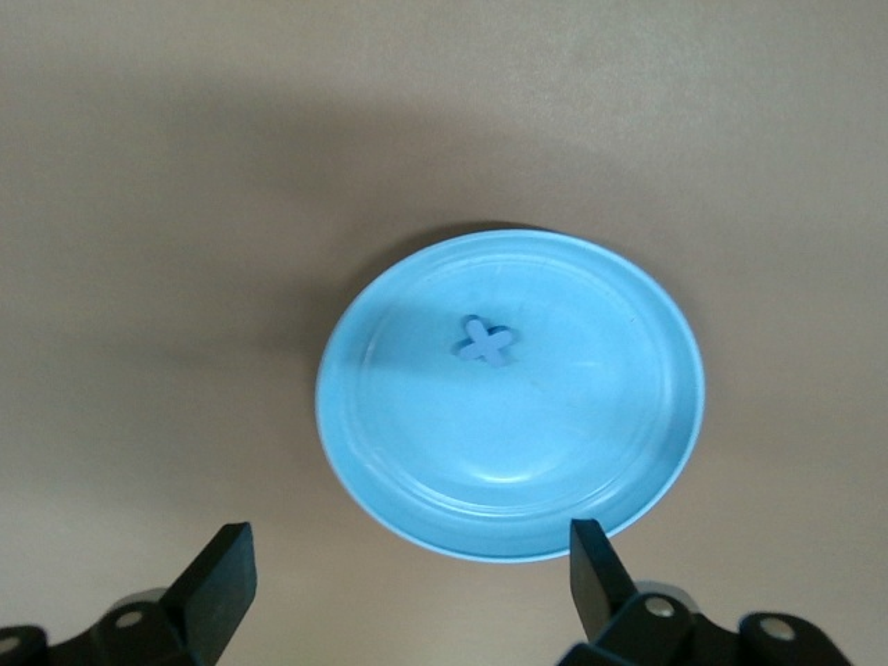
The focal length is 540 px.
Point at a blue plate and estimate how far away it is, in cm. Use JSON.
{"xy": [509, 380], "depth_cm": 29.1}
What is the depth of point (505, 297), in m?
0.272
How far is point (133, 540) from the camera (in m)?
0.350
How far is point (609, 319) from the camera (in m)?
0.273
